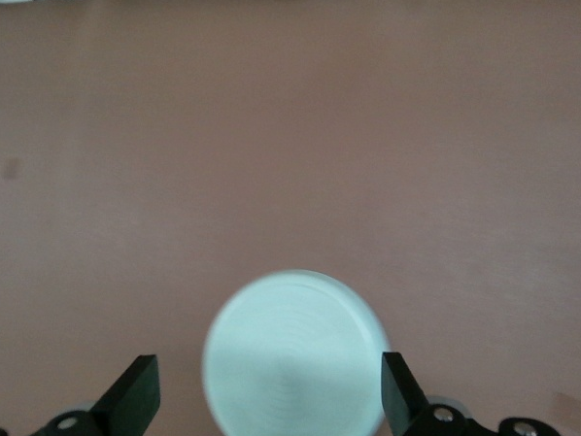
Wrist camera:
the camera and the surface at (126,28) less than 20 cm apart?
no
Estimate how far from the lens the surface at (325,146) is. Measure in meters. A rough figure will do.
Roughly 0.41 m from the viewpoint.
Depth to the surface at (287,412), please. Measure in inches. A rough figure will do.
Approximately 13 in.
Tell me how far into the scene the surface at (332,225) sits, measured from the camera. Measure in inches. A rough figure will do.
Depth: 15 in.
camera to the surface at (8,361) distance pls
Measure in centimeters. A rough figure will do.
Roughly 45 cm.
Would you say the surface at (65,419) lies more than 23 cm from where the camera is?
no
